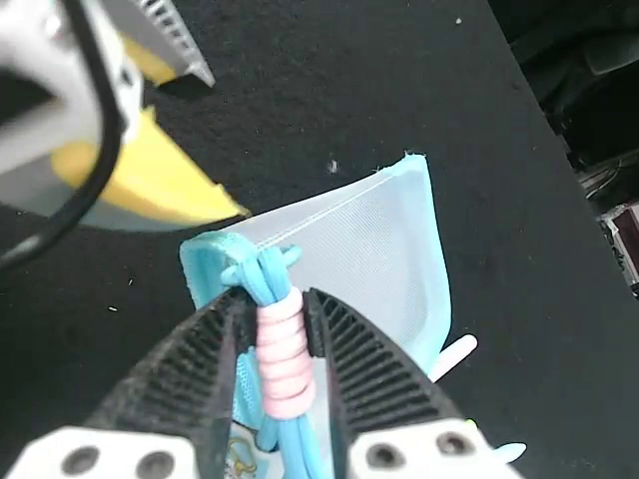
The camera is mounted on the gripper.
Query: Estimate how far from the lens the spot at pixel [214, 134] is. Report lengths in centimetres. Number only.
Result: 29.6
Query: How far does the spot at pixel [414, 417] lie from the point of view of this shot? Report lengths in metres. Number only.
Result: 0.085
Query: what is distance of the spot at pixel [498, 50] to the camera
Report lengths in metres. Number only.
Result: 0.427
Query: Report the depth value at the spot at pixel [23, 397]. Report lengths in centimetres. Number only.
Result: 22.4
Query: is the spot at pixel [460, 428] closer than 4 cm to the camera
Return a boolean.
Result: False
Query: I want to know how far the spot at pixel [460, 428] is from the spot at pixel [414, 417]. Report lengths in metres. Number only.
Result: 0.009
